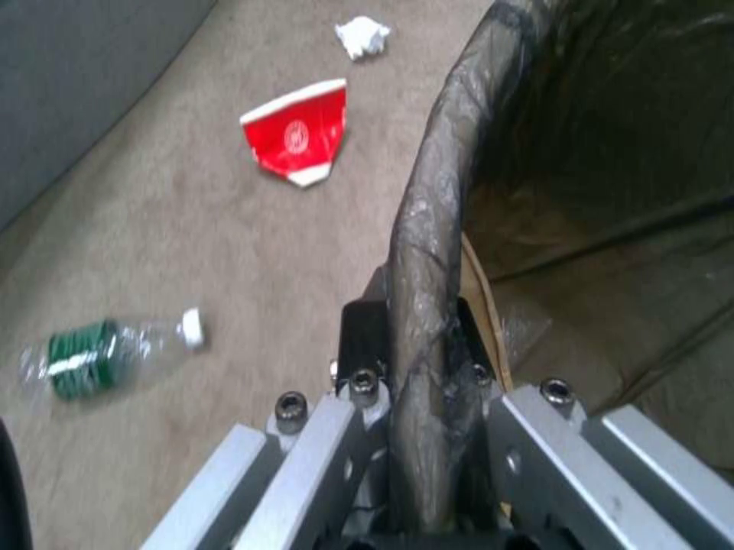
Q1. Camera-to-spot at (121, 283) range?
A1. Seen from the camera, the spot at (121, 283) lies at a depth of 0.501 metres.

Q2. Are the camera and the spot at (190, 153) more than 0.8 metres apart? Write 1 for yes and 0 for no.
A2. 0

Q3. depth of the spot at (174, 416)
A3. Along the camera's viewing axis, the spot at (174, 416) is 0.435 metres out.

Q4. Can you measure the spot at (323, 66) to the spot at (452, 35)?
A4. Taking depth into account, the spot at (323, 66) and the spot at (452, 35) are 0.277 metres apart.

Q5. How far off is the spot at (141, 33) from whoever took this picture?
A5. In this image, the depth of the spot at (141, 33) is roughly 0.598 metres.

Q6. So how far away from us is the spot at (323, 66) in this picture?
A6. The camera sees the spot at (323, 66) at a depth of 0.699 metres.

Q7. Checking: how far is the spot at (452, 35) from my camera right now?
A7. From the viewpoint of this photo, the spot at (452, 35) is 0.762 metres away.

